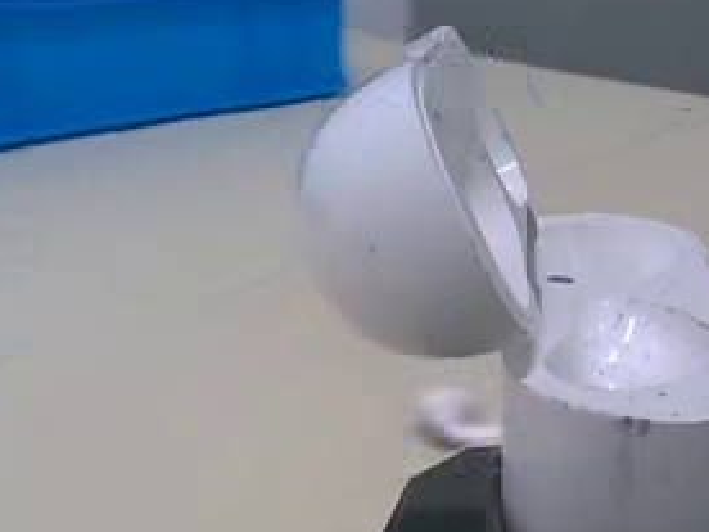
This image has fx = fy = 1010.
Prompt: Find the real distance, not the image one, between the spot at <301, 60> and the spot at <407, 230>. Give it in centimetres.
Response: Roughly 57.9 cm.

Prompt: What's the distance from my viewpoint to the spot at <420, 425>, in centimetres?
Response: The spot at <420, 425> sits about 27.7 cm away.

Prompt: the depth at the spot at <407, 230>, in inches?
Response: Looks like 2.9 in.

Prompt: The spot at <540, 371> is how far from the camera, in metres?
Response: I'd estimate 0.073 m.

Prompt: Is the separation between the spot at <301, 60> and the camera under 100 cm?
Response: yes

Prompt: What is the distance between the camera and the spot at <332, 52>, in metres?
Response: I'd estimate 0.655 m.

